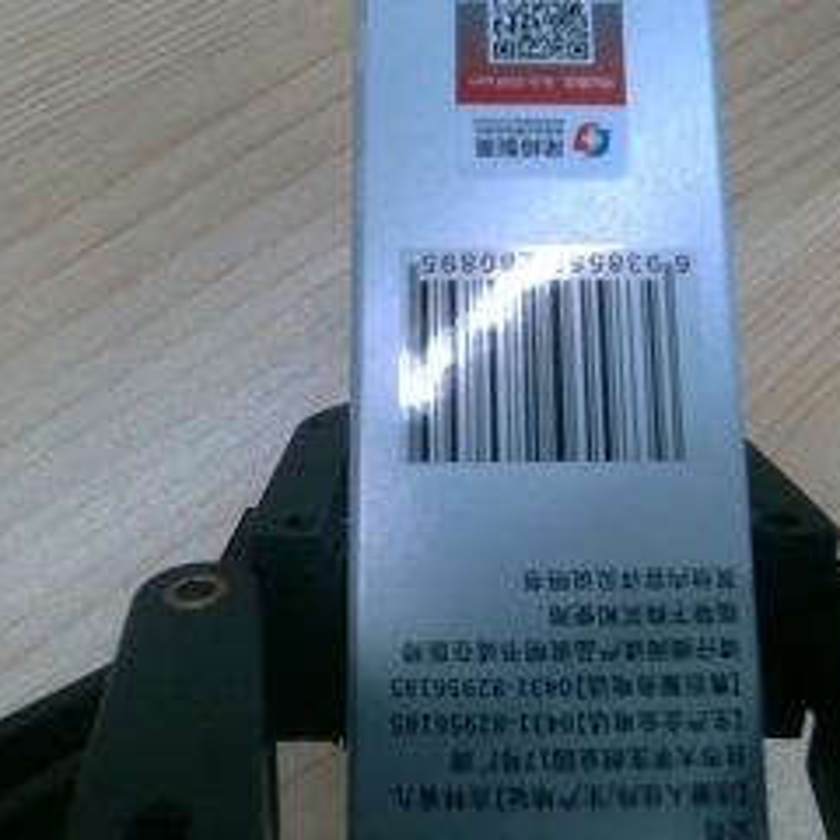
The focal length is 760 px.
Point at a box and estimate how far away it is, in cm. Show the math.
Location: (558, 677)
Edge pixels: (355, 420), (740, 420)
Span in the image = 740 - 355 = 385 px
True span ~ 3.6 cm
Depth = focal length * true span / span in the image = 760 * 3.6 / 385 = 7.1 cm
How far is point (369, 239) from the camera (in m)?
0.074
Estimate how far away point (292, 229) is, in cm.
16.1
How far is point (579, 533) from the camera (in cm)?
6.9
